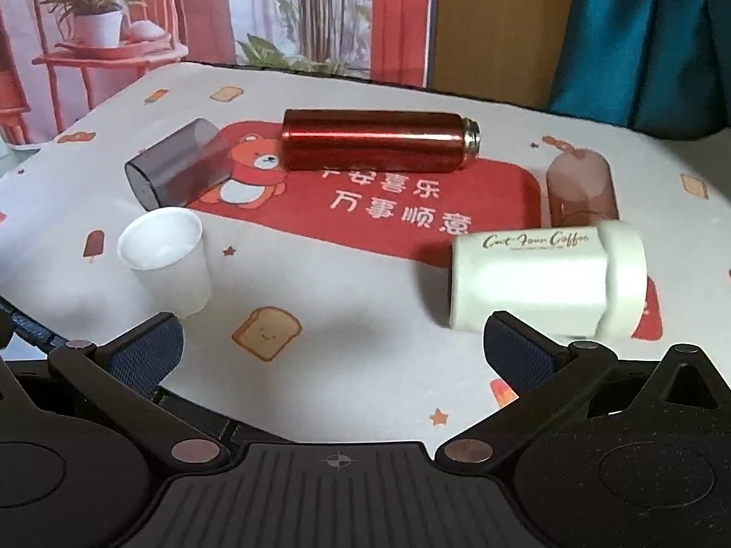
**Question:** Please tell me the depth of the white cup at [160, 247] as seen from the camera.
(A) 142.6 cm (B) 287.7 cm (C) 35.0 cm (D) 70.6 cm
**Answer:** C

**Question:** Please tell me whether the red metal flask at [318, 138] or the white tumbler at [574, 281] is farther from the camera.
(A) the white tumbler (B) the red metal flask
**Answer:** B

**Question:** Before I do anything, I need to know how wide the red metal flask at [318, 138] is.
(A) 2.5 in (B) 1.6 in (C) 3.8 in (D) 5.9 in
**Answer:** A

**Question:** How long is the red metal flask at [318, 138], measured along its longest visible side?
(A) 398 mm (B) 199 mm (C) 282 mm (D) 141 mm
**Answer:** B

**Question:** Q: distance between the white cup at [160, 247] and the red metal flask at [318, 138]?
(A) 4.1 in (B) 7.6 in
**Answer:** B

